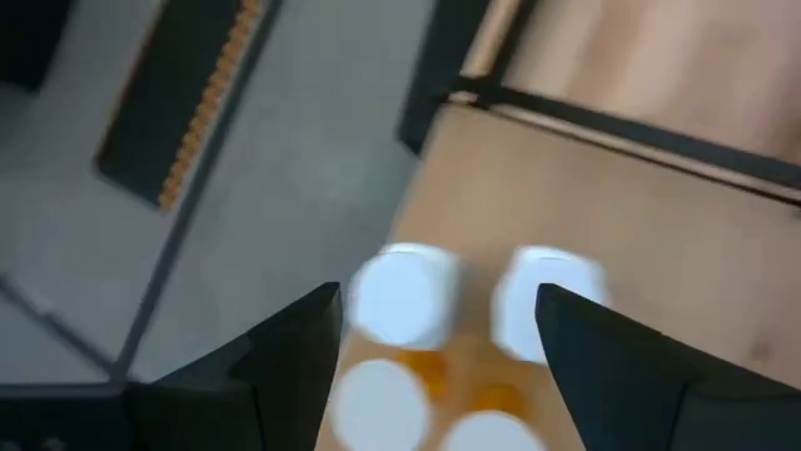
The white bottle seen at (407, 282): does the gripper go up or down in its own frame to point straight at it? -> Down.
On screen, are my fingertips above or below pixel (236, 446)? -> Above.
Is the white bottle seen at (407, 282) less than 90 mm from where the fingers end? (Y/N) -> Y.
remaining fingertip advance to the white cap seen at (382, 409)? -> 0.050 m.
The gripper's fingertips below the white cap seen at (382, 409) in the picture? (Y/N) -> N.
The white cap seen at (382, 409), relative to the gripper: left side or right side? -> Left.
